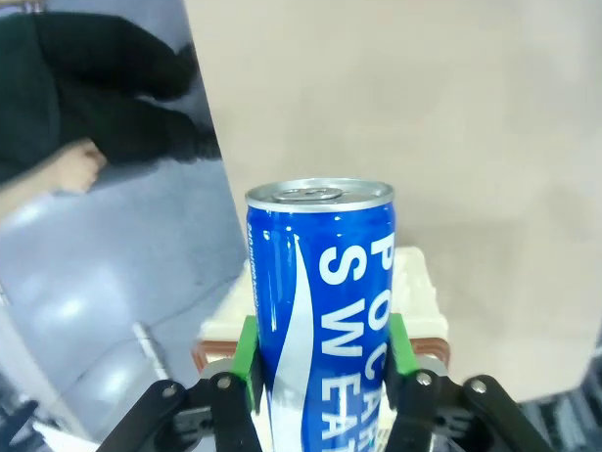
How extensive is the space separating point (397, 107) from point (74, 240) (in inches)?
74.26

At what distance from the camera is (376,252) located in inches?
4.18

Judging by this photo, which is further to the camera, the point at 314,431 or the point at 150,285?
the point at 150,285

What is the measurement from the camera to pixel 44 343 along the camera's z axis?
84.17 inches

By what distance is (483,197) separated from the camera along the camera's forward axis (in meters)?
0.426

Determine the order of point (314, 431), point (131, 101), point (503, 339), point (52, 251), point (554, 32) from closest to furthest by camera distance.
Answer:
point (314, 431) → point (554, 32) → point (503, 339) → point (131, 101) → point (52, 251)

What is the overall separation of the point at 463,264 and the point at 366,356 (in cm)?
40.9

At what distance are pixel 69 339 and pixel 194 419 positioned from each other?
2.604m

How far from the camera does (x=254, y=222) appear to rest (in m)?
0.110

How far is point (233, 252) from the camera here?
1.539 m

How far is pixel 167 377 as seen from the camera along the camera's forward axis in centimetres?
191.8

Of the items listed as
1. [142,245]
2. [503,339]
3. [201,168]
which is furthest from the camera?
[142,245]

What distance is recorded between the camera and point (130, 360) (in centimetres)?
194.1

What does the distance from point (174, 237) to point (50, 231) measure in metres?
0.883

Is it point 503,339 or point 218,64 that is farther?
point 503,339

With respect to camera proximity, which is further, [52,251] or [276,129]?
[52,251]

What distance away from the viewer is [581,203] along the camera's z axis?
0.397 metres

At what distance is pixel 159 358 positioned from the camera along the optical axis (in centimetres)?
188.0

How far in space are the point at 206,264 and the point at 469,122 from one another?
139.0 centimetres

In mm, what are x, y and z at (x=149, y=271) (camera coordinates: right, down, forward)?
(-761, 226, 1664)

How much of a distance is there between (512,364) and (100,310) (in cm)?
206.3

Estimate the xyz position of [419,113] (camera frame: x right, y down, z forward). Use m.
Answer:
(0.144, -0.138, 0.403)

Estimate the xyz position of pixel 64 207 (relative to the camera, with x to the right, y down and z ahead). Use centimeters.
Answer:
(-128.0, -10.5, 162.4)
